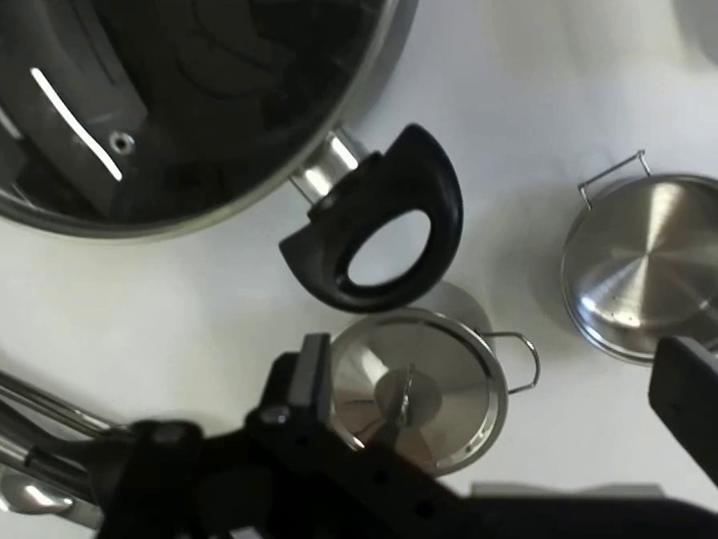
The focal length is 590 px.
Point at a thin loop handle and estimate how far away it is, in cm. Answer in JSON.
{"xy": [639, 155], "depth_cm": 30.7}
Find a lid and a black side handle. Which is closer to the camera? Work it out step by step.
Lid: at (419, 382), depth: about 29.4 cm
Black side handle: at (401, 181), depth: about 22.8 cm
Depths: 22.8 < 29.4
Answer: black side handle
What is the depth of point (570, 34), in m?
0.30
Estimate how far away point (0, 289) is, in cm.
40.6
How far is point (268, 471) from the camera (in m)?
0.11
